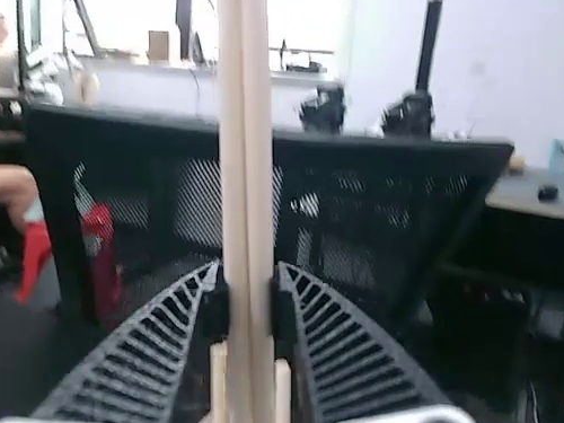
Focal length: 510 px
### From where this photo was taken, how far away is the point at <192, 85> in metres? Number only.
2.53

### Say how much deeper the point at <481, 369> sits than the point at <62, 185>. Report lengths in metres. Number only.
1.21

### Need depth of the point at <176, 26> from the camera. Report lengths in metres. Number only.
2.58

